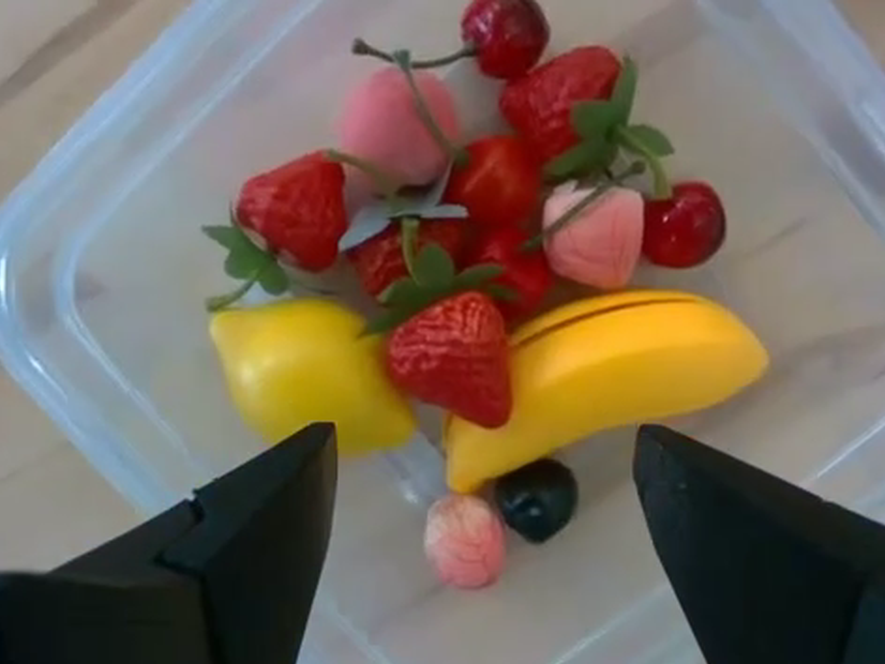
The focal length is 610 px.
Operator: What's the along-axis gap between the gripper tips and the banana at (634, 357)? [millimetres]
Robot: 53 millimetres
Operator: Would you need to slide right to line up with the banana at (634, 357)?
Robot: Yep
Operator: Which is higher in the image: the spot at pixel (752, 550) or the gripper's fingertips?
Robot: The gripper's fingertips
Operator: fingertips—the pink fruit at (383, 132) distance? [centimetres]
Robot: 10.1 centimetres
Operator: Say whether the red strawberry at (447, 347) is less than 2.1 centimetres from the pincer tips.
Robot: Nope
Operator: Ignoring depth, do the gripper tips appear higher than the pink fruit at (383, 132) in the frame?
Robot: Nope
